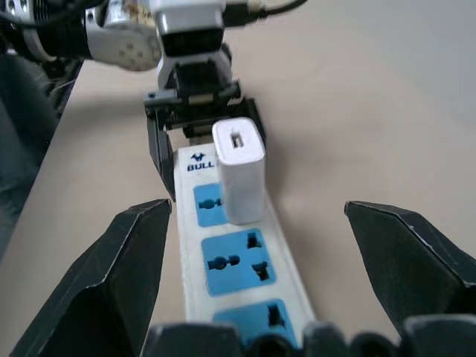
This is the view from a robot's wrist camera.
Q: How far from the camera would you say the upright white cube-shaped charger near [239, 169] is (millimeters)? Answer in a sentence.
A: The camera sees the upright white cube-shaped charger near [239, 169] at a depth of 155 mm.
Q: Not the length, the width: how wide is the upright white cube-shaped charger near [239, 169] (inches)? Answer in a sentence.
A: The estimated width of the upright white cube-shaped charger near [239, 169] is 1.0 in.
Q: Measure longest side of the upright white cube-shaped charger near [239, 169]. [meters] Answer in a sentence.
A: End to end, the upright white cube-shaped charger near [239, 169] spans about 0.063 m.
